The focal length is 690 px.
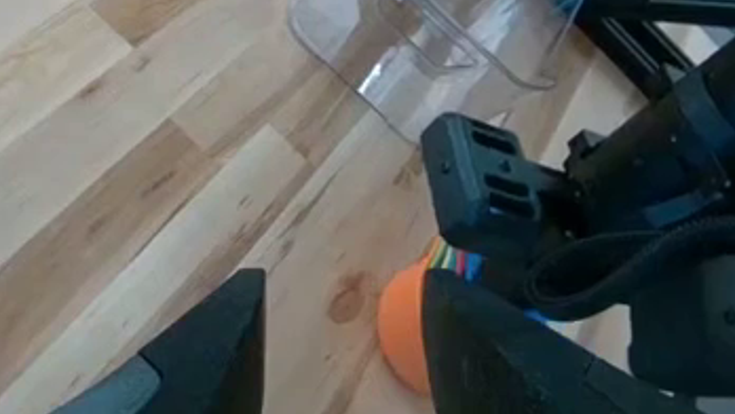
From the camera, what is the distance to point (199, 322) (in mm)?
82

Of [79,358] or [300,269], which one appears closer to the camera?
[79,358]

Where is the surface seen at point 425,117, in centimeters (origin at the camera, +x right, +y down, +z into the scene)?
(4.1, -6.7, 51.2)

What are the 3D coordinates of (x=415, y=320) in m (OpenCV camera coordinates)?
(0.025, 0.062, 0.385)

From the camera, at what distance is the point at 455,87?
1.779ft

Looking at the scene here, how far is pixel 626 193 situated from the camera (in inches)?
10.87

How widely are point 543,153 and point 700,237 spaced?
0.330m

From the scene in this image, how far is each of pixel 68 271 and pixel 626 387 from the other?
314mm

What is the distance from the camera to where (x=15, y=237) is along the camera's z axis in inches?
12.68

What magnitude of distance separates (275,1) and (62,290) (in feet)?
0.837

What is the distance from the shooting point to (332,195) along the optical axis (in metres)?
0.441

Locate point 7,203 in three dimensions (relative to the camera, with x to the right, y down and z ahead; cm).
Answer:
(-18.1, -0.1, 32.5)

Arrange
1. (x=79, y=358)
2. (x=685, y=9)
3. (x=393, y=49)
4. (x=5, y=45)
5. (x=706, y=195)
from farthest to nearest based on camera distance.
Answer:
(x=685, y=9), (x=393, y=49), (x=5, y=45), (x=79, y=358), (x=706, y=195)

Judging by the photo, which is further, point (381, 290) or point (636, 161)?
point (381, 290)

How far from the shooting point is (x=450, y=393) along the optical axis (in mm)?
95

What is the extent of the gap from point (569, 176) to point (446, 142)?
0.204 ft

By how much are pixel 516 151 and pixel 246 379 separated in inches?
8.44

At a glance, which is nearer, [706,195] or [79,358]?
[706,195]

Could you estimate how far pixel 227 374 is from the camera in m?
0.069

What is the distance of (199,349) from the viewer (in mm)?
74

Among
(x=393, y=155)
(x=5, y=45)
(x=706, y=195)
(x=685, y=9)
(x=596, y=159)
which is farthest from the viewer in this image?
(x=685, y=9)

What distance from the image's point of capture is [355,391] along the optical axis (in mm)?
398

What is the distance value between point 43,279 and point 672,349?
0.276 m
